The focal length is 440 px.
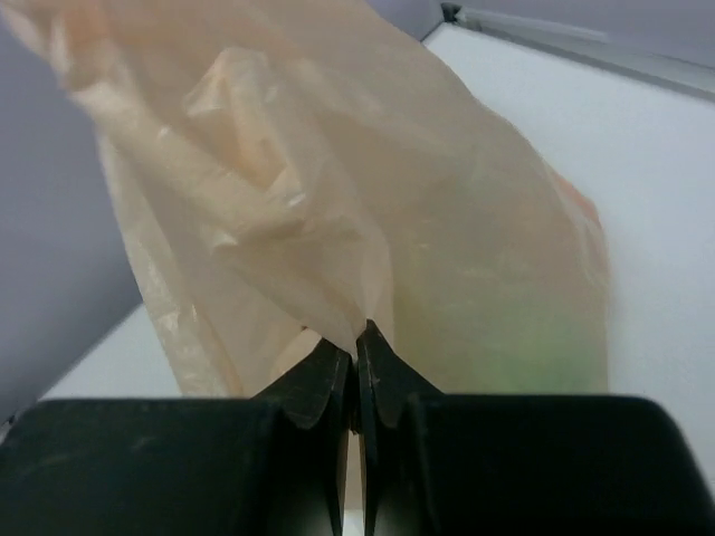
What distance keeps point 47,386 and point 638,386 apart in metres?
0.56

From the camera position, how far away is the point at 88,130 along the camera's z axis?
39.0 cm

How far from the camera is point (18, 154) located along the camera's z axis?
36.9cm

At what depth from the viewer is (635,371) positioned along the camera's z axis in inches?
9.95

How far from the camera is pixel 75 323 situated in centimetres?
48.0

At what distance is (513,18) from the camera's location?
0.45m

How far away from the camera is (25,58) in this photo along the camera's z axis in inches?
13.30

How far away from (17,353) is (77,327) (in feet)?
0.20

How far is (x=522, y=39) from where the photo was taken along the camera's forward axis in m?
0.44

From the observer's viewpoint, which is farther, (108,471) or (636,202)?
(636,202)

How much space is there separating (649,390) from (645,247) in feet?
0.31

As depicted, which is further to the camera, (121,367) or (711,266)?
(121,367)

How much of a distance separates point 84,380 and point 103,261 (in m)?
0.12

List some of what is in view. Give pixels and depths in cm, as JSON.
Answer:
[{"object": "yellow-green glow", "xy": [514, 336], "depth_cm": 19.1}]

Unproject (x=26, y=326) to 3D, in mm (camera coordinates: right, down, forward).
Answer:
(-340, 63, 452)

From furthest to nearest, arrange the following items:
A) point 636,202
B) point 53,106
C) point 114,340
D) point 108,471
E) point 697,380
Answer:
1. point 114,340
2. point 53,106
3. point 636,202
4. point 697,380
5. point 108,471

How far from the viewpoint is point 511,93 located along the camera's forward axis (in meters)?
0.40

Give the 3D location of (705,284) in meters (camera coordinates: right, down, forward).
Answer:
(0.211, 0.011, 0.261)
